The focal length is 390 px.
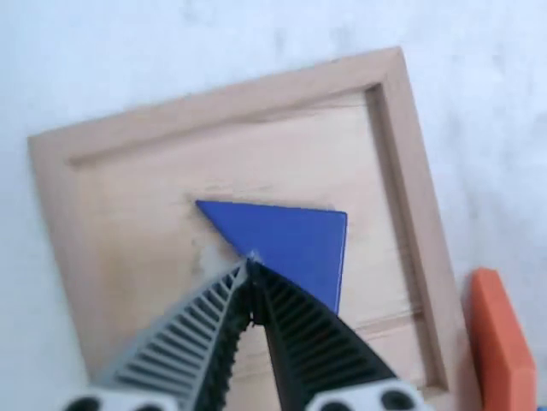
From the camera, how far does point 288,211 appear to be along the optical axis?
124 millimetres

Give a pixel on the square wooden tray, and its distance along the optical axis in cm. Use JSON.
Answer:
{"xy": [403, 171], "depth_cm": 12.7}

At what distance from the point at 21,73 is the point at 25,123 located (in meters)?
0.016

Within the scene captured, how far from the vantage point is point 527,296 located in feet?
0.434

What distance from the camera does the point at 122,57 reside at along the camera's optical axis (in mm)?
125

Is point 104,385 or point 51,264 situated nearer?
point 104,385

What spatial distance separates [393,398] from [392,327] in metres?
0.056

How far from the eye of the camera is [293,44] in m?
0.128

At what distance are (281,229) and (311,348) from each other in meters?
0.042

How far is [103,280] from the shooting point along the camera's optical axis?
0.405 feet

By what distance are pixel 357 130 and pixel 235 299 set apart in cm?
6.7

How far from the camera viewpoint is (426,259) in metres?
0.125

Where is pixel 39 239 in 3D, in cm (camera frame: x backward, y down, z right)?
(-12.4, 1.0, -7.5)

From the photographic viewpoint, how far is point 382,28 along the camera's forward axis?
0.129 metres

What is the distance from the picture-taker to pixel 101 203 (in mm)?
124

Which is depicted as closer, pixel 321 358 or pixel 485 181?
pixel 321 358

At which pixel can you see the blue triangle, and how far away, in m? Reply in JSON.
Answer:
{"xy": [291, 248], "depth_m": 0.122}

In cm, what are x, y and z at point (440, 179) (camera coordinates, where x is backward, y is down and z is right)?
(-13.0, -0.9, 5.6)
